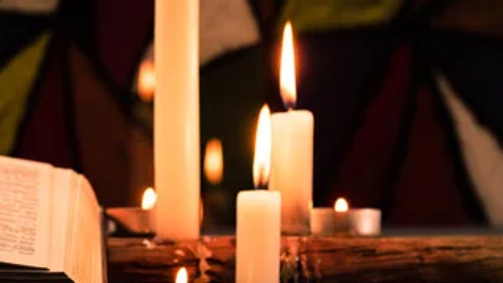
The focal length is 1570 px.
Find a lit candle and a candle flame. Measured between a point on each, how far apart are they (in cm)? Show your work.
Lit candle: pixel (177, 84), depth ≈ 76.2 cm
Candle flame: pixel (288, 68), depth ≈ 77.2 cm
Difference across the image ≈ 5.5 cm
Depth difference = 77.2 - 76.2 = 1.0 cm
Straight-line distance = sqrt(difference across the image^2 + depth difference^2) = sqrt(5.5^2 + 1.0^2) = 5.6 cm
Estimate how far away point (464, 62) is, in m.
1.035
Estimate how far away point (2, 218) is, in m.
0.694
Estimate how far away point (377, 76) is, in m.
1.037
